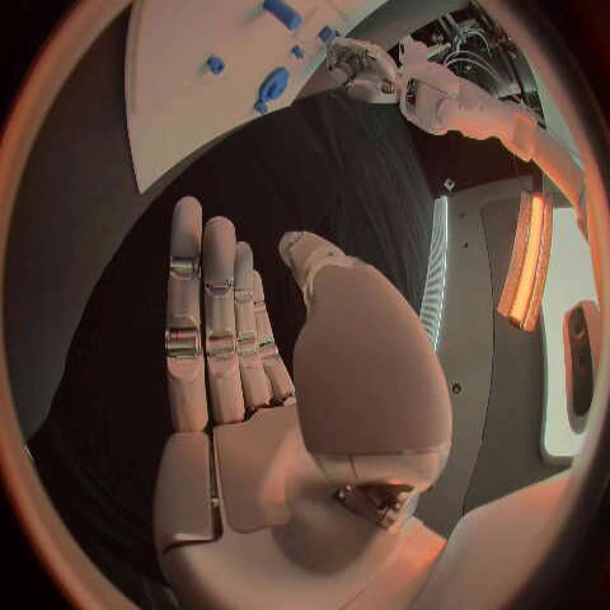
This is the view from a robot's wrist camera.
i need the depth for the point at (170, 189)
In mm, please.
226 millimetres

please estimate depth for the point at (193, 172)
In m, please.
0.255 metres

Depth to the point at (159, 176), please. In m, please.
0.170 metres

